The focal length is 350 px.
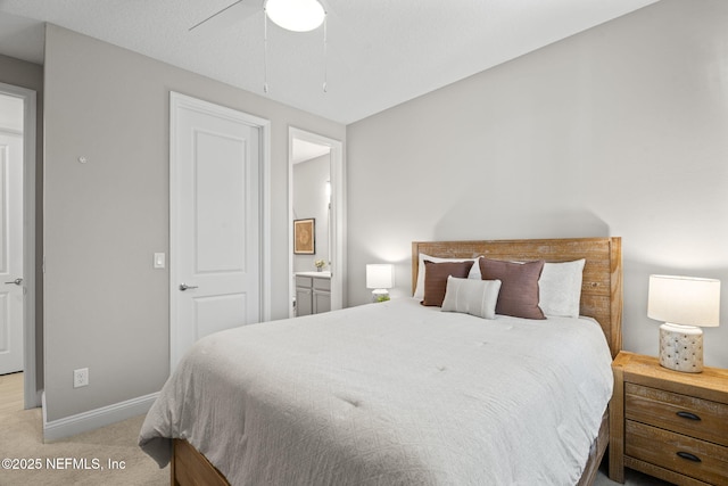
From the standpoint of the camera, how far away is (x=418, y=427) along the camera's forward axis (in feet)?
2.81

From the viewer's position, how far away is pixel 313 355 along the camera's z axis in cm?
140

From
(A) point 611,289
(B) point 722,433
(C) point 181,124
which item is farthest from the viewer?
(C) point 181,124

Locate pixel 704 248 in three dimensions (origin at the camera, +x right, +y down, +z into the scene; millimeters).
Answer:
(1919, 32, 1957)

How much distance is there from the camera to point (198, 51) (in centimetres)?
259

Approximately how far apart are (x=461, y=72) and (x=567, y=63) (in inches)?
30.9

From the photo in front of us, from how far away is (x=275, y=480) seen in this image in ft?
3.33

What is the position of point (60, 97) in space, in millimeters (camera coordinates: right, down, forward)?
(-1971, -947, 2260)

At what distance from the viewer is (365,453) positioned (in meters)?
0.82

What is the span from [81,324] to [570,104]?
3.70 meters

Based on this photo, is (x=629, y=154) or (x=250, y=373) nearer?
(x=250, y=373)

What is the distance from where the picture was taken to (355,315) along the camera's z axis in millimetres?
2182

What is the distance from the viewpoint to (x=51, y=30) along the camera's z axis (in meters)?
2.23

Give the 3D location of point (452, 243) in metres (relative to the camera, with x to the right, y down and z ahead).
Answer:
(0.76, 0.00, 3.01)

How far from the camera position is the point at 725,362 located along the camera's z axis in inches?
75.2

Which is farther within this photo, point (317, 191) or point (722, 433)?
point (317, 191)

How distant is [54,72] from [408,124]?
109 inches

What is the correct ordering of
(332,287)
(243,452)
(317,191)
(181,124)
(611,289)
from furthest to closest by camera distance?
(317,191) → (332,287) → (181,124) → (611,289) → (243,452)

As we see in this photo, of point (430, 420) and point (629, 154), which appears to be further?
point (629, 154)

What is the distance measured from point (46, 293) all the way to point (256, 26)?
218 cm

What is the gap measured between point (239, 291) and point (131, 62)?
1983mm

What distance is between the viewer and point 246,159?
10.7 feet

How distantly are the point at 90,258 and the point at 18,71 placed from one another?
1585mm
